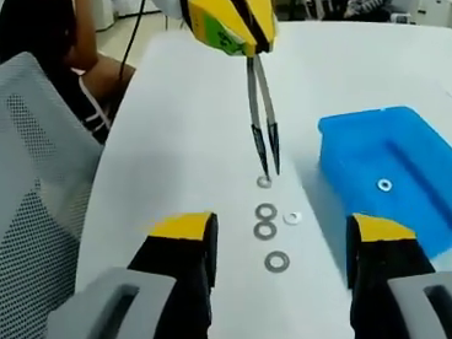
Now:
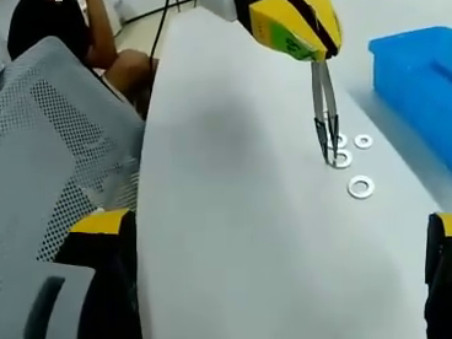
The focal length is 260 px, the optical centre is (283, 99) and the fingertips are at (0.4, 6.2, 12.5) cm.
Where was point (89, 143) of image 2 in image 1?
[49, 159]
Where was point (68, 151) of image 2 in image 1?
[30, 165]
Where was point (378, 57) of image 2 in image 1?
[326, 137]
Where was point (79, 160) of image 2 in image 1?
[39, 174]
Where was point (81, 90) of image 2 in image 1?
[47, 109]
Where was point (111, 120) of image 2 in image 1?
[71, 142]
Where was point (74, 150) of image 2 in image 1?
[35, 164]
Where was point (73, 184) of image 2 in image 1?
[32, 196]
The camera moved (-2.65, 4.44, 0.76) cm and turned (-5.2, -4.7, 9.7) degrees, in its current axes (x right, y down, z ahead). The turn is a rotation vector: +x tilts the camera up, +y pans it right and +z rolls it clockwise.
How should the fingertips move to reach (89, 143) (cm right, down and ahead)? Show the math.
In image 1: (49, 159)
Lens distortion: too large to triangulate
Depth ≈ 20.8 cm
Right of the camera ≈ -19.9 cm
Down from the camera ≈ 4.5 cm
Offset = (right, down, depth) - fingertips = (-19.9, 4.5, 20.8) - (0.4, 6.2, 12.5) = (-20.3, -1.7, 8.3) cm
Between the fingers? no
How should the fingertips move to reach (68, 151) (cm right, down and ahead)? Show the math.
In image 1: (30, 165)
Lens distortion: too large to triangulate
Depth ≈ 17.9 cm
Right of the camera ≈ -20.4 cm
Down from the camera ≈ 4.9 cm
Offset = (right, down, depth) - fingertips = (-20.4, 4.9, 17.9) - (0.4, 6.2, 12.5) = (-20.8, -1.3, 5.4) cm
Between the fingers? no
